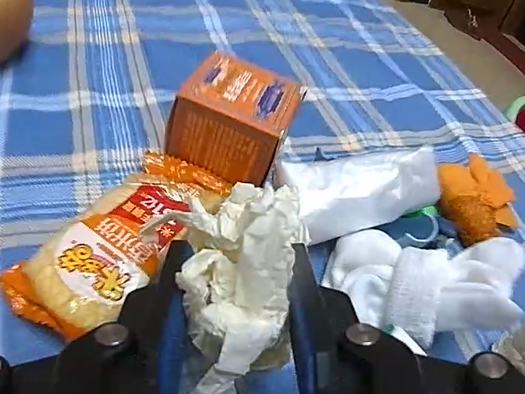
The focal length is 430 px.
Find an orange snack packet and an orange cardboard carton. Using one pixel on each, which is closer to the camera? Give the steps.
Orange snack packet: pixel (73, 285), depth ≈ 12.6 cm
Orange cardboard carton: pixel (234, 110), depth ≈ 17.4 cm
Comparison: 12.6 < 17.4
Closer: orange snack packet
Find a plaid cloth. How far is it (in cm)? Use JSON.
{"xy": [15, 151], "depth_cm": 18.4}
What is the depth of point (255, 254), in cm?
9.2
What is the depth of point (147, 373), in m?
0.069
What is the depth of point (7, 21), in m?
0.204
